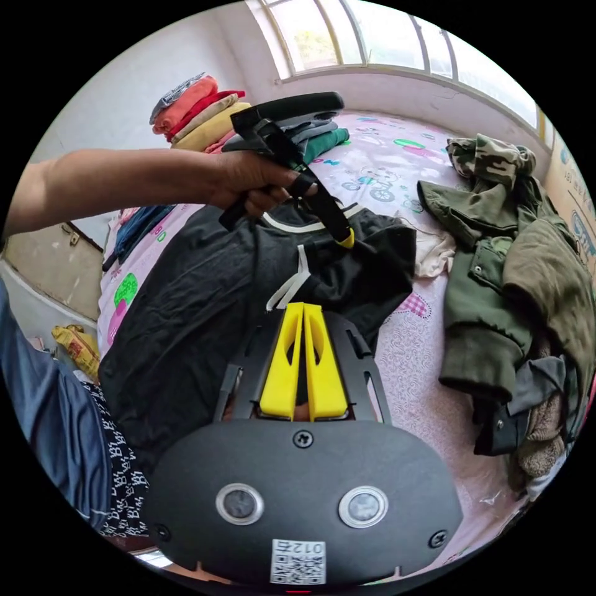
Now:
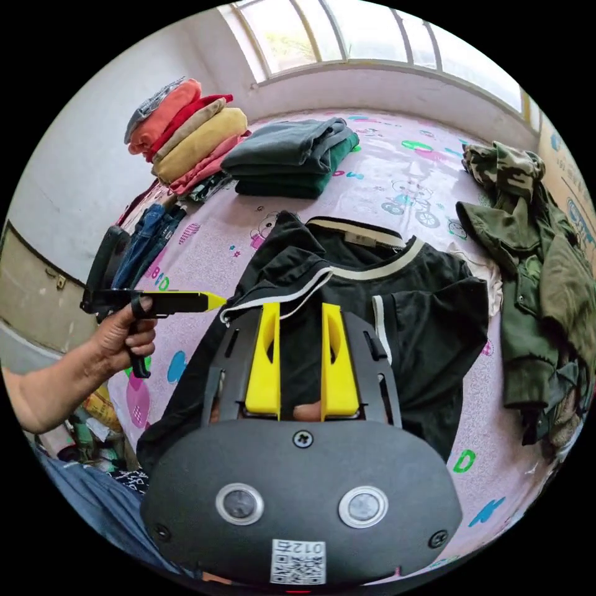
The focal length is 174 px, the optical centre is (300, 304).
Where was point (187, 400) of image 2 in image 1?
[151, 317]
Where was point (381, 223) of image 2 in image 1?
[334, 196]
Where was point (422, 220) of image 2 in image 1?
[376, 195]
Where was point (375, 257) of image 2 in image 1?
[314, 217]
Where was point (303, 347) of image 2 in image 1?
[237, 277]
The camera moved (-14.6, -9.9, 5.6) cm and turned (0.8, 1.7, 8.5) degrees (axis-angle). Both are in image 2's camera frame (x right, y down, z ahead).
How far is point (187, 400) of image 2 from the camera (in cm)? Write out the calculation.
Same point in image 1: (151, 317)
Lens distortion: too large to triangulate
Estimated depth ≈ 27.3 cm
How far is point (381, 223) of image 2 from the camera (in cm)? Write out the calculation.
Same point in image 1: (334, 196)
Lens distortion: too large to triangulate
Estimated depth ≈ 33.8 cm
